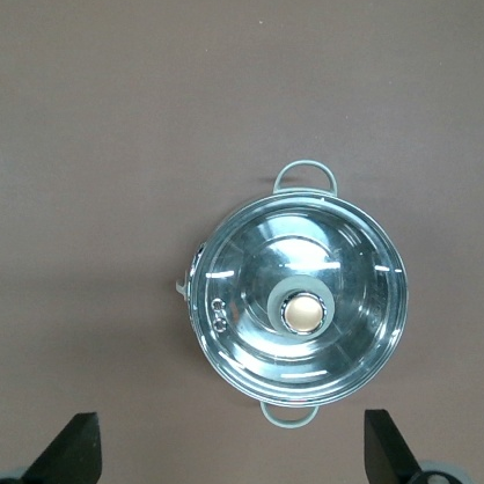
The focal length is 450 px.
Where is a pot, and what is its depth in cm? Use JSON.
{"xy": [298, 312], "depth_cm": 44.7}
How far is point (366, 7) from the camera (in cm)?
58.8
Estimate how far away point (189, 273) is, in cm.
52.7
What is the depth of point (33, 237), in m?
0.611
